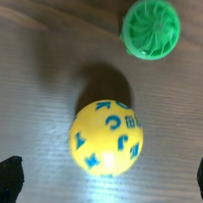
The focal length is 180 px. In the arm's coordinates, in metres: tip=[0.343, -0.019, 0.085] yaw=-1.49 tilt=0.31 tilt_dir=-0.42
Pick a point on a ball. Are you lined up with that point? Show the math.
Ball: pixel (106, 145)
Going straight down, the gripper lands at: (98, 138)
Error right in the picture ≈ 0.006 m
Error up in the picture ≈ -0.004 m
Picture right, in the arm's axes = (cos(yaw), sin(yaw)) = (cos(-1.49), sin(-1.49)) = (0.081, -0.997)
Picture up, in the arm's axes = (-sin(yaw), cos(yaw)) = (0.997, 0.081)
Move = error right * picture right + error up * picture up = 0.006 * (0.081, -0.997) + (-0.004) * (0.997, 0.081) = (-0.004, -0.006) m
Target = tip + move = (0.343, -0.019) + (-0.004, -0.006) = (0.339, -0.025) m
Length of the move = sqrt((-0.004)^2 + (-0.006)^2) = 0.007 m
Lined up (within 0.02 m)? 0.007 < 0.02, so yes
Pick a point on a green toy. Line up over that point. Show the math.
Green toy: pixel (150, 28)
Going straight down, the gripper lands at: (98, 138)
Error right in the picture ≈ 0.047 m
Error up in the picture ≈ 0.084 m
Picture right, in the arm's axes = (cos(yaw), sin(yaw)) = (cos(-1.49), sin(-1.49)) = (0.081, -0.997)
Picture up, in the arm's axes = (-sin(yaw), cos(yaw)) = (0.997, 0.081)
Move = error right * picture right + error up * picture up = 0.047 * (0.081, -0.997) + 0.084 * (0.997, 0.081) = (0.088, -0.040) m
Target = tip + move = (0.343, -0.019) + (0.088, -0.040) = (0.431, -0.059) m
Length of the move = sqrt(0.088^2 + (-0.040)^2) = 0.097 m
Lined up to begin with (within 0.02 m)? 0.097 >= 0.02, so no
